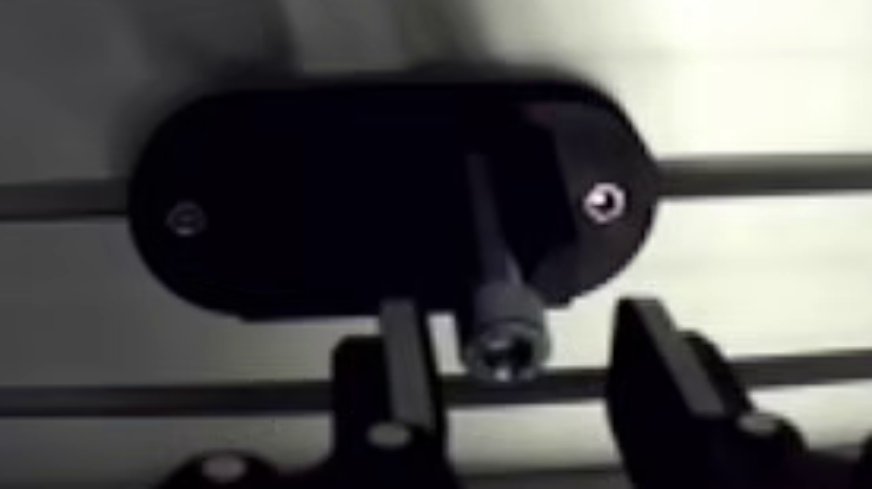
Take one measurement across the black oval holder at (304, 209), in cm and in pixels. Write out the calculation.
Real size ≈ 10.3 cm
Edges: (127, 194), (655, 201)
Size in pixels = √((655 − 127)² + (201 − 194)²) = 528 px
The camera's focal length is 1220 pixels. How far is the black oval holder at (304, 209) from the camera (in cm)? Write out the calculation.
Depth = focal length × real size / size in pixels = 1220 × 10.3 / 528 = 23.8 cm
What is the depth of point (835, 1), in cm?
22.4
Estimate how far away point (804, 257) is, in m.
0.25
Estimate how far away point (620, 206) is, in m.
0.23
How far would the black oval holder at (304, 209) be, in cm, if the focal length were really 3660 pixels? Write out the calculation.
Depth = focal length × real size / size in pixels = 3660 × 10.3 / 528 = 71.4 cm
